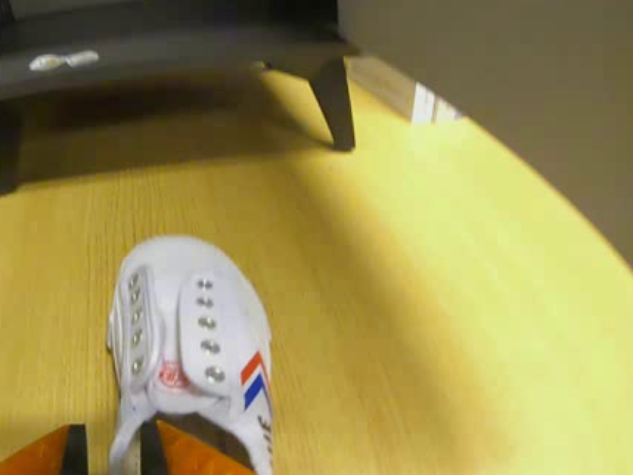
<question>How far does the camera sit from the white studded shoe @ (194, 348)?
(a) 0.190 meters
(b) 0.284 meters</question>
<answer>a</answer>
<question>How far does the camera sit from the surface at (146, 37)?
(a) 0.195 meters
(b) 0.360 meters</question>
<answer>b</answer>
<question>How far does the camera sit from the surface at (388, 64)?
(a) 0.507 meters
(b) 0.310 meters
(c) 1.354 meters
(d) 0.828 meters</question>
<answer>b</answer>
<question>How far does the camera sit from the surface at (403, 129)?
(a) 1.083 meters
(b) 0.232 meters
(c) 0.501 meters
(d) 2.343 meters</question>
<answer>c</answer>
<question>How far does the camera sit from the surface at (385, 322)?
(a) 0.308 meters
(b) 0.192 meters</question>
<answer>a</answer>
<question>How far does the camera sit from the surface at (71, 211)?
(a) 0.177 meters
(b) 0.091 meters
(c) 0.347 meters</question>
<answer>c</answer>
